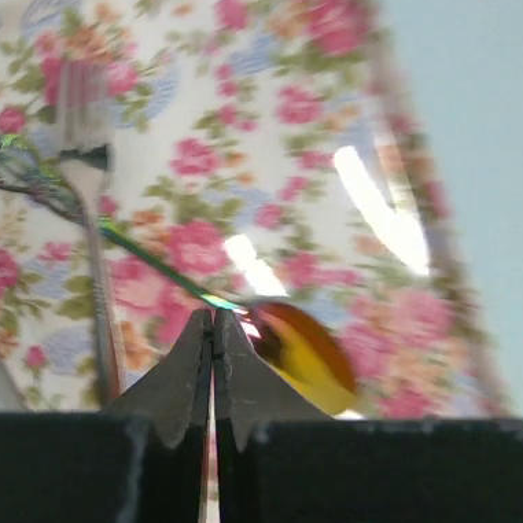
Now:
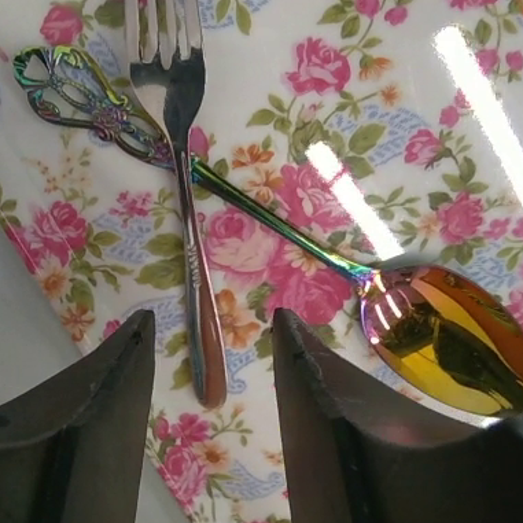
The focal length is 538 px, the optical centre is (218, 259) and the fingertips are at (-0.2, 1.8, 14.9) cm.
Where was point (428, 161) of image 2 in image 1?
[275, 226]
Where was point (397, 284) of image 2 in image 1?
[258, 318]
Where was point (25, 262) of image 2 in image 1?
out of view
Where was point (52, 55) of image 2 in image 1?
[2, 140]
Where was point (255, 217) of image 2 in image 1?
[149, 264]
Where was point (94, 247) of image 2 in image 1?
[22, 285]
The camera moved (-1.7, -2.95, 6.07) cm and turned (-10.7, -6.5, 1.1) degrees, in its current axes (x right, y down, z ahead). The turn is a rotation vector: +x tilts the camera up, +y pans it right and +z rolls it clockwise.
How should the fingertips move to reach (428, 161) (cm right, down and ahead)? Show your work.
Same point in image 1: (275, 226)
Lens distortion: small
Corrected for the turn = (275, 226) rotated by (10.7, 6.5, -1.1) degrees = (339, 119)
Shift in x = 339 - 428 = -89 px
Pixels from centre = 339 - 218 = 121 px
Depth = (focal length × move right - pixels from centre × move ahead) / shift = (538 × (-1.7) - 121 × 6.07) / (-89) = (-914.6 - 734.47) / (-89) = -1649.07 / (-89) = 18.5 cm
Right of the camera = (x - centre x) × depth / focal length = (428 - 218) × 18.5 / 538 = 7.2 cm
Down from the camera = (y - centre y) × depth / focal length = (161 - 259) × 18.5 / 538 = -3.4 cm
From the fingertips = (right, down, depth) - fingertips = (7.2, -3.4, 18.5) - (-0.2, 1.8, 14.9) = (7.4, -5.2, 3.6) cm
Between the fingers? no
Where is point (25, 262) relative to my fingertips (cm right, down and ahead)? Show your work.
Same point in image 1: out of view, so can't triangulate
Depth by eye ≈ 18.2 cm
Right of the camera = (x - centre x) × depth / focal length = (25 - 218) × 18.2 / 538 = -6.5 cm
Down from the camera = (y - centre y) × depth / focal length = (262 - 259) × 18.2 / 538 = 0.1 cm
From the fingertips = (right, down, depth) - fingertips = (-6.5, 0.1, 18.2) - (-0.2, 1.8, 14.9) = (-6.3, -1.7, 3.3) cm
Between the fingers? no
